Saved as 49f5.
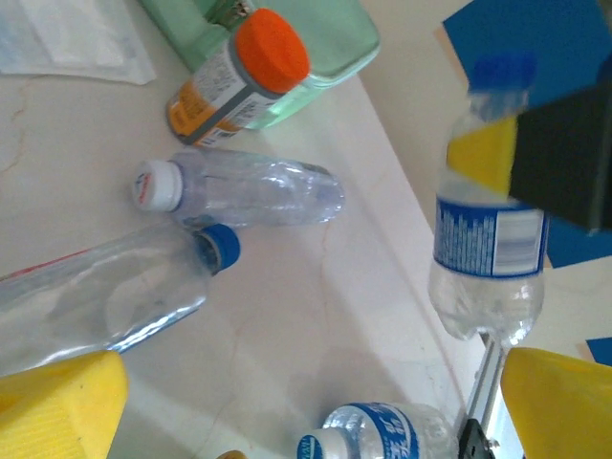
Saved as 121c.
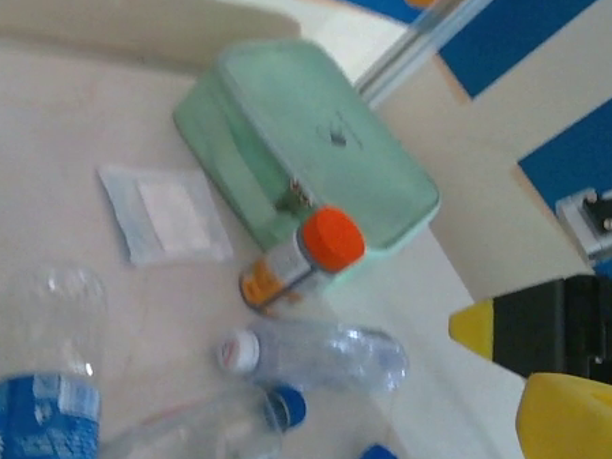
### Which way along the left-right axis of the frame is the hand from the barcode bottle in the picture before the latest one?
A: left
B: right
A

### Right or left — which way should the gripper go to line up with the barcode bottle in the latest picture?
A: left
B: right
A

